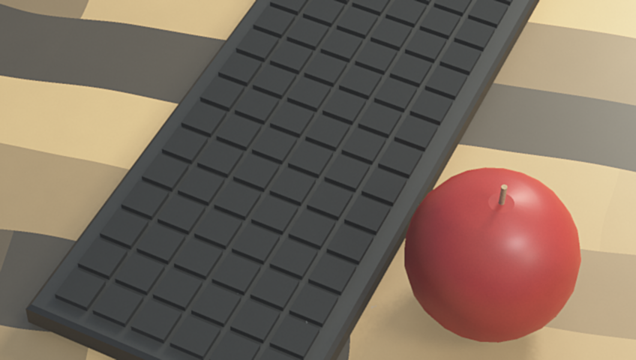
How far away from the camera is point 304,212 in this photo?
70.7cm

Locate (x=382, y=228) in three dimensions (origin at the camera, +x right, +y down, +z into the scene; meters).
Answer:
(0.029, 0.022, 0.706)

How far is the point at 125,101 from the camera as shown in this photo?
77.3 cm

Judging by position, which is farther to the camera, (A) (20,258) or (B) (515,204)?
(A) (20,258)

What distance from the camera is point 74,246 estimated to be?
695mm

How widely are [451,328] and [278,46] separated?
19.4 centimetres

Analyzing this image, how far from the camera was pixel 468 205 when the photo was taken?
645 millimetres

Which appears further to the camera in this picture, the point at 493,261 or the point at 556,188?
the point at 556,188

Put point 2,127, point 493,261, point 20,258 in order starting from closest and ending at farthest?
point 493,261 < point 20,258 < point 2,127

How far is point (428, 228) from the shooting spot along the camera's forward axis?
0.65m

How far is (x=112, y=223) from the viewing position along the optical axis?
2.296ft

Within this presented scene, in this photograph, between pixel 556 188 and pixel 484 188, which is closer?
pixel 484 188

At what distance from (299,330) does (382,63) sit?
0.17 meters

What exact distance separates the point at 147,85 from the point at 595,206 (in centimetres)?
23.1

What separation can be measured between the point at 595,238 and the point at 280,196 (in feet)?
0.49

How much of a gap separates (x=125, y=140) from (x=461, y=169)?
164mm

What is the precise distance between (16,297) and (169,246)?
7.2 cm

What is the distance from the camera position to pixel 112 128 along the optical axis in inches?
29.94

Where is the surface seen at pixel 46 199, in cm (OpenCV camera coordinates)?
(-12.8, 0.9, 73.0)

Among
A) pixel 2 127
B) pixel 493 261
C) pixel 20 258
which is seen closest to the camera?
pixel 493 261

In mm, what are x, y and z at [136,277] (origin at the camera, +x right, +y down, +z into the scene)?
(-80, 43, 680)

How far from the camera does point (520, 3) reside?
0.81 metres

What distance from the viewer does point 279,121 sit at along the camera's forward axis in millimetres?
743
